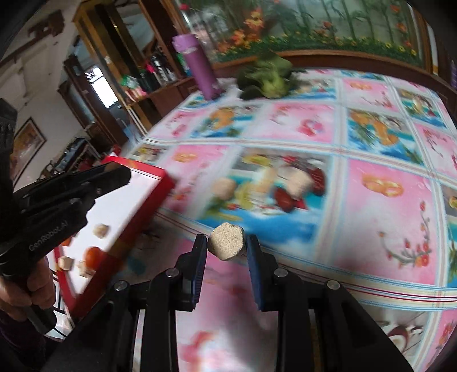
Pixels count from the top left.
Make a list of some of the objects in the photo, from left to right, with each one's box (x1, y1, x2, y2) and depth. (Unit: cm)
red and white box: [54, 156, 175, 318]; 24.6 cm
orange ball: [84, 246, 105, 271]; 17.3 cm
beige cube: [93, 223, 110, 239]; 21.7 cm
wooden cabinet: [147, 77, 198, 117]; 137.7 cm
purple thermos bottle: [173, 33, 222, 100]; 33.1 cm
beige cube: [208, 222, 244, 261]; 11.7 cm
beige cube: [212, 178, 237, 201]; 18.9 cm
beige cube: [285, 168, 314, 199]; 14.6 cm

